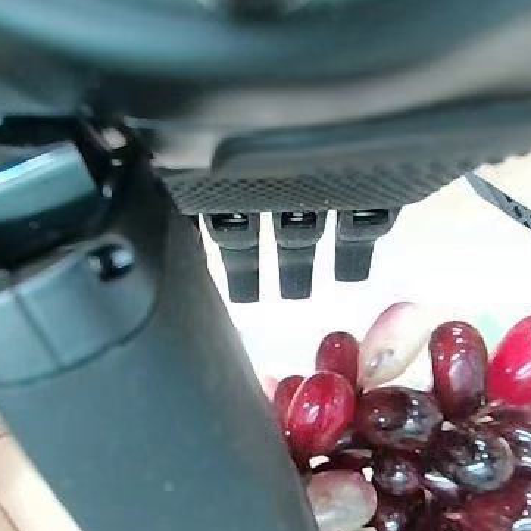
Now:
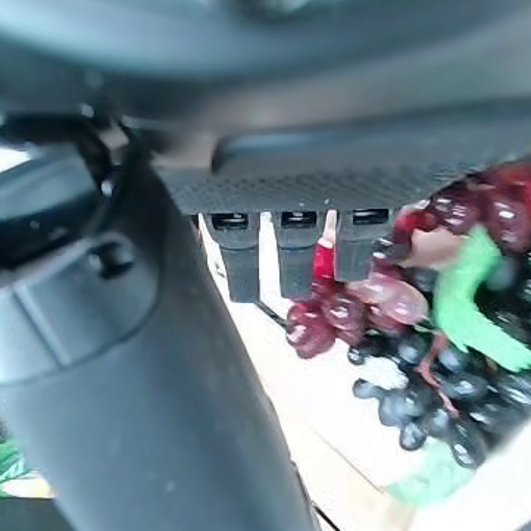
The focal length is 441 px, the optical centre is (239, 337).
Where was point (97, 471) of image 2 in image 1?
moved
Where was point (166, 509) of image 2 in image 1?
moved
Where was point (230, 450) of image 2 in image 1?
on the gripper
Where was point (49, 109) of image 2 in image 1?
on the gripper
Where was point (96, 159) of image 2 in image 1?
on the gripper
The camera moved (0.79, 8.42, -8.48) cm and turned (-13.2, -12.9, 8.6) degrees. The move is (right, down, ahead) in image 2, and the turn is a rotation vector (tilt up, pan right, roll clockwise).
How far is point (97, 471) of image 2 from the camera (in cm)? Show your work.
In image 1: it moved, so can't triangulate
Estimated depth ≈ 6.5 cm
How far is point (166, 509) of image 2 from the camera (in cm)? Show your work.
In image 1: it moved, so can't triangulate
Estimated depth ≈ 7.0 cm
